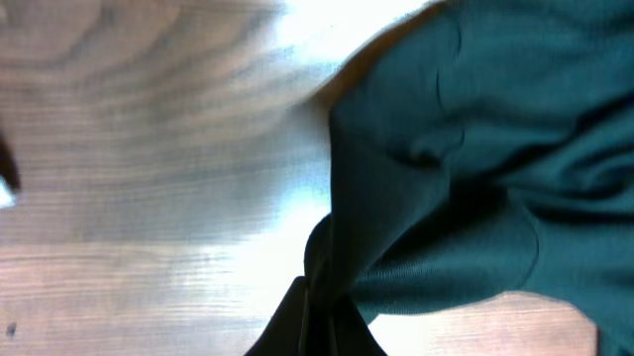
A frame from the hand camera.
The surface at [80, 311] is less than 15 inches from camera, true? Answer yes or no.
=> yes
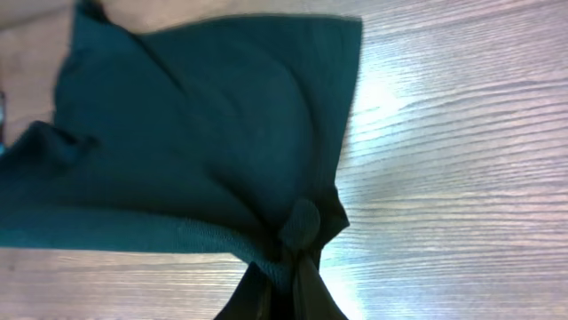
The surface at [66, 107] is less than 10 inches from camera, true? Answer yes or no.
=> no
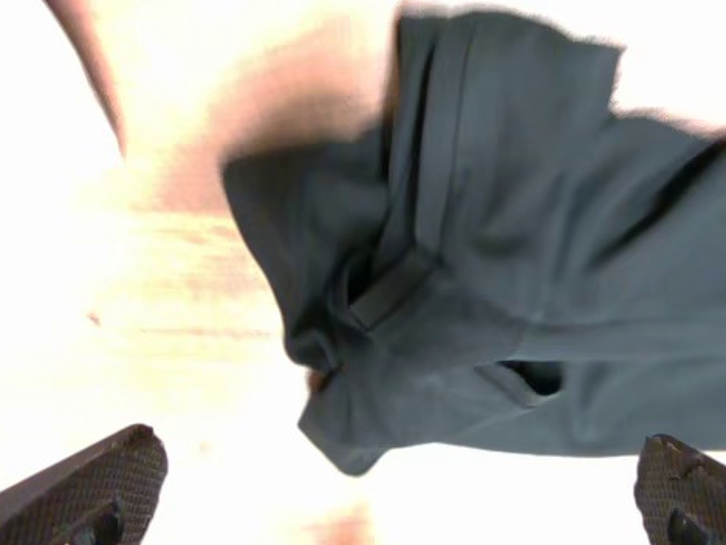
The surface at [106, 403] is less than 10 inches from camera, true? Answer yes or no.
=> no
